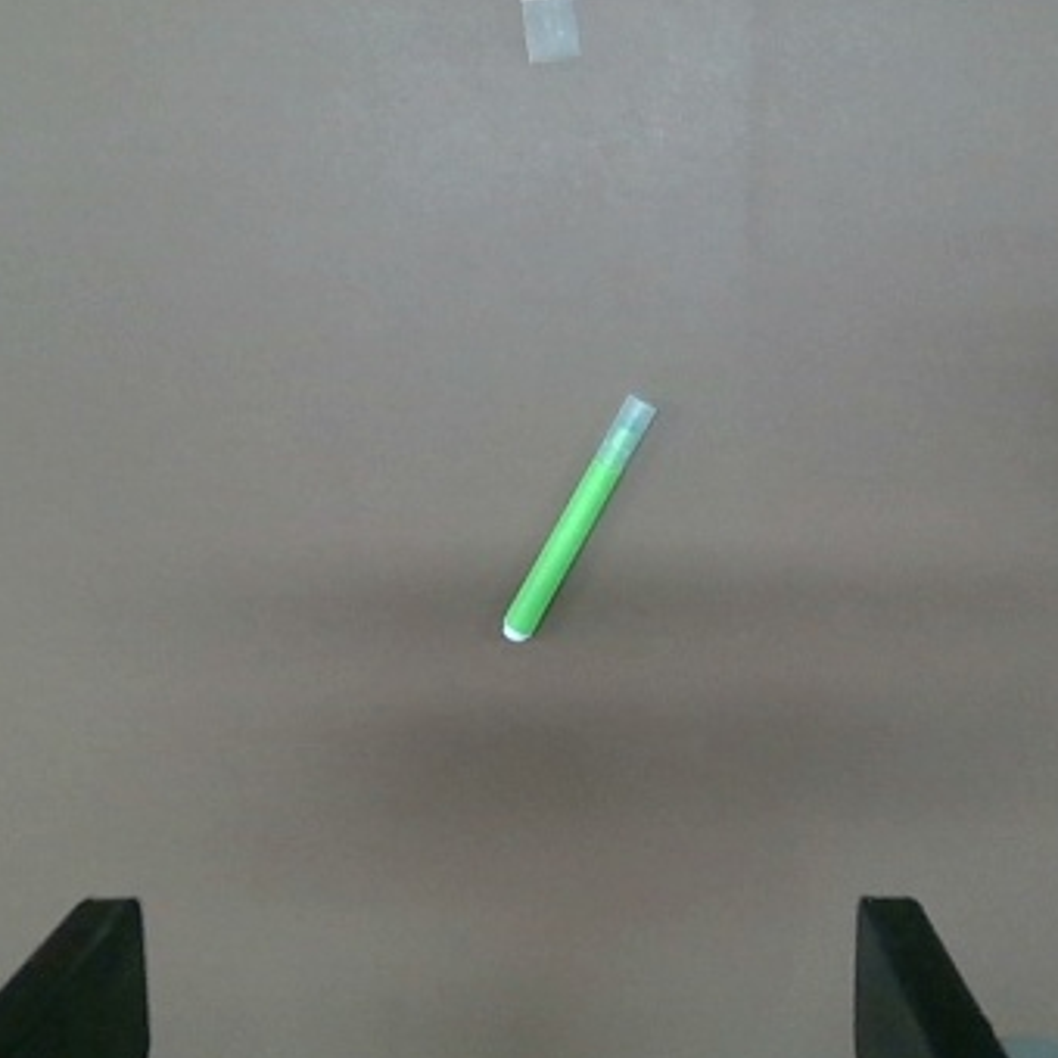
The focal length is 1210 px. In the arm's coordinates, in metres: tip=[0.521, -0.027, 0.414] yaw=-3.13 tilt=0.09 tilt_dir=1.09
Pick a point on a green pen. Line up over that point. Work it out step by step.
Green pen: at (586, 502)
Where the gripper would land: (596, 447)
Gap right in the picture: about -0.005 m
Gap up in the picture: about -0.026 m
Picture right, in the arm's axes = (cos(yaw), sin(yaw)) = (cos(-3.13), sin(-3.13)) = (-1.000, -0.012)
Picture up, in the arm's axes = (-sin(yaw), cos(yaw)) = (0.012, -1.000)
Move = gap right * picture right + gap up * picture up = -0.005 * (-1.000, -0.012) + (-0.026) * (0.012, -1.000) = (0.005, 0.026) m
Goal = tip + move = (0.521, -0.027) + (0.005, 0.026) = (0.526, -0.001) m
Distance to move = sqrt(0.005^2 + 0.026^2) = 0.026 m
Lined up before the move (within 0.02 m)? 0.026 >= 0.02, so no
